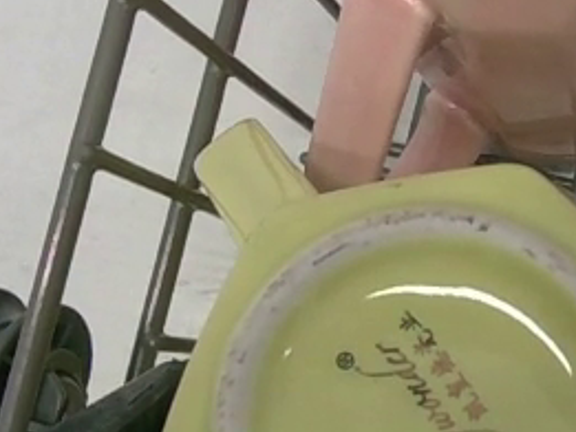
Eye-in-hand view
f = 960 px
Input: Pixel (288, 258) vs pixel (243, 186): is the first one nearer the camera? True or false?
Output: True
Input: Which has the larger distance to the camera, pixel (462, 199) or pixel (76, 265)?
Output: Pixel (76, 265)
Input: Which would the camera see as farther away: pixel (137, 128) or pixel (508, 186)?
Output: Pixel (137, 128)
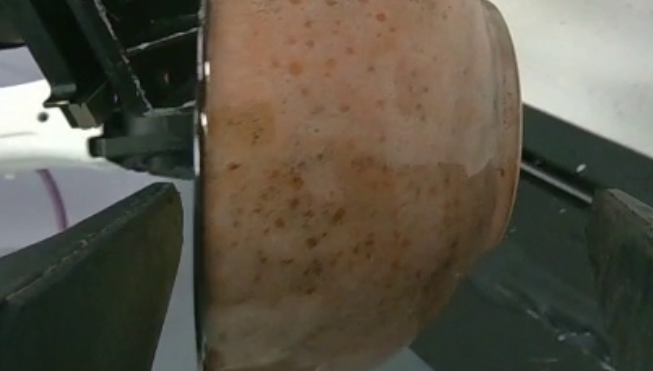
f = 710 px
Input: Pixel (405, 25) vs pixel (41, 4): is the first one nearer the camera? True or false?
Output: True
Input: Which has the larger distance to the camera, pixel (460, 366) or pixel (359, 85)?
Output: Pixel (460, 366)
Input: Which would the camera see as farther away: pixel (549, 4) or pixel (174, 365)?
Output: Pixel (174, 365)
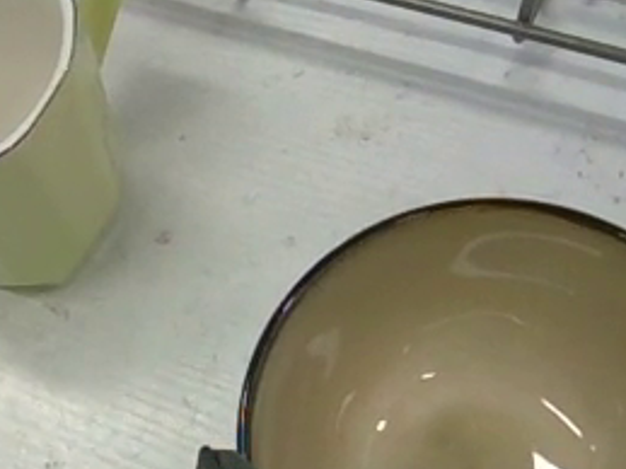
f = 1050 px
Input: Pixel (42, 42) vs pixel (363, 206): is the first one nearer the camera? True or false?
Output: True
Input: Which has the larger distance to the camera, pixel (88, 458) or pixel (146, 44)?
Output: Pixel (146, 44)
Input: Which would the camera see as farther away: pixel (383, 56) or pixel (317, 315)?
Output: Pixel (383, 56)
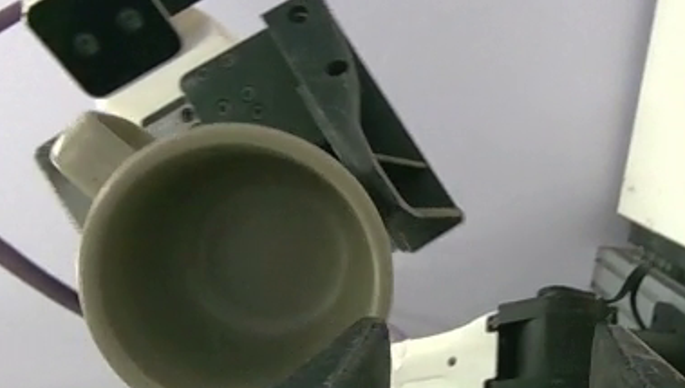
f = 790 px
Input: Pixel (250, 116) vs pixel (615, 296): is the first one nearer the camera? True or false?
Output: True
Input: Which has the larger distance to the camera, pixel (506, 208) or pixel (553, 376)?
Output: Pixel (506, 208)
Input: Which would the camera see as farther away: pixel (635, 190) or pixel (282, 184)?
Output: Pixel (635, 190)
